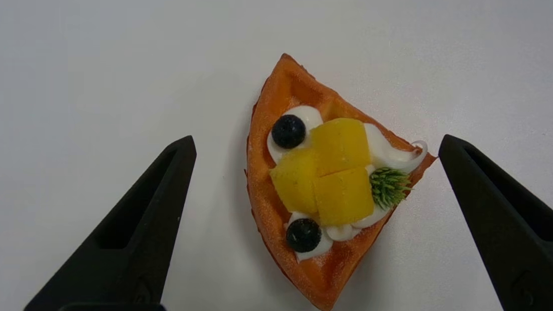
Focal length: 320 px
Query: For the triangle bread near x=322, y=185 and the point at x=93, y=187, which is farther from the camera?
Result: The point at x=93, y=187.
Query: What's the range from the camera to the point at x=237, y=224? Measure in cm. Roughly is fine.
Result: 16 cm.
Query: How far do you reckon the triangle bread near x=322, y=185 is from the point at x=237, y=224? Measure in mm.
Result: 63 mm.
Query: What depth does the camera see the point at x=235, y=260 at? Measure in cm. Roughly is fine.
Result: 16 cm.
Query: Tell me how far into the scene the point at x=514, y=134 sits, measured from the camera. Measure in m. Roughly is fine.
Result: 0.16 m.
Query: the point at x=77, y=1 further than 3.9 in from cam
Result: Yes.
